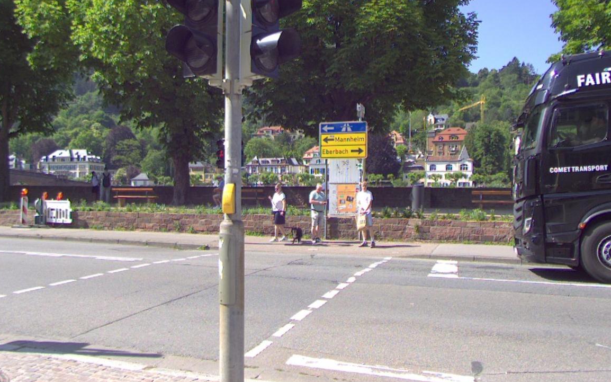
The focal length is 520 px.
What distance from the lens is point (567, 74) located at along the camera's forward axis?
951 cm

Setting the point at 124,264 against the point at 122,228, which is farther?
the point at 122,228

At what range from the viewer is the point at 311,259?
11.2 meters

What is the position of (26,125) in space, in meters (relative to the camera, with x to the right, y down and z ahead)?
(-16.85, -3.79, 30.16)

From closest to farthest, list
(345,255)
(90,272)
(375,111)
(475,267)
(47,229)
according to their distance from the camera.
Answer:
(90,272) → (475,267) → (345,255) → (47,229) → (375,111)

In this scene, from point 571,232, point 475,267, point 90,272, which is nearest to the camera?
point 90,272

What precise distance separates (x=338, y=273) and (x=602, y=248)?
4414mm

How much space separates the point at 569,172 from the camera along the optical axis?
9450 mm

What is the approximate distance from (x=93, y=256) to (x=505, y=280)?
7901mm

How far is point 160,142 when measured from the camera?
78.5 ft

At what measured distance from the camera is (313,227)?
16.0 m

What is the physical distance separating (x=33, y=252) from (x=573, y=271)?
35.7ft

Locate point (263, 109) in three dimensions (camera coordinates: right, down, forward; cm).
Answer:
(-184, -332, 2211)

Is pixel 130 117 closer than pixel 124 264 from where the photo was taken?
No

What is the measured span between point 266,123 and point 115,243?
30.7 ft

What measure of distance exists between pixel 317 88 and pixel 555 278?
16740 mm

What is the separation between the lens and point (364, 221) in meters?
14.8

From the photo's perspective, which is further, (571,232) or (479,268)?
(479,268)

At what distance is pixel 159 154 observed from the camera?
2383cm

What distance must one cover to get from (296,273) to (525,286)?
11.5 feet

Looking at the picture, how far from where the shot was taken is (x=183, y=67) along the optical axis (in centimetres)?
309

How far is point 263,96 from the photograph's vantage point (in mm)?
21330

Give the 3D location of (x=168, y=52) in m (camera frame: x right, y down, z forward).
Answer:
(-0.82, -0.79, 3.03)
